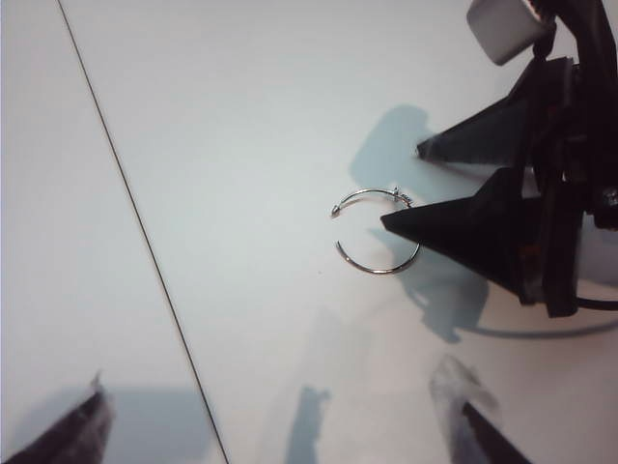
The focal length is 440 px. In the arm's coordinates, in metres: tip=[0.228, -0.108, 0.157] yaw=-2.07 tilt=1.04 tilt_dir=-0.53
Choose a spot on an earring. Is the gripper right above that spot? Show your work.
Earring: pixel (373, 272)
Spot straight below the gripper: (279, 453)
Error right in the picture ≈ 0.049 m
Error up in the picture ≈ 0.095 m
Picture right, in the arm's axes = (cos(yaw), sin(yaw)) = (cos(-2.07), sin(-2.07)) = (-0.479, -0.878)
Picture up, in the arm's axes = (-sin(yaw), cos(yaw)) = (0.878, -0.479)
Move = error right × picture right + error up × picture up = 0.049 × (-0.479, -0.878) + 0.095 × (0.878, -0.479) = (0.060, -0.089) m
Goal = tip + move = (0.228, -0.108) + (0.060, -0.089) = (0.288, -0.197) m
Length of the move = √(0.060² + (-0.089)²) = 0.107 m
Lined up (within 0.02 m)? 0.107 ≥ 0.02, so no
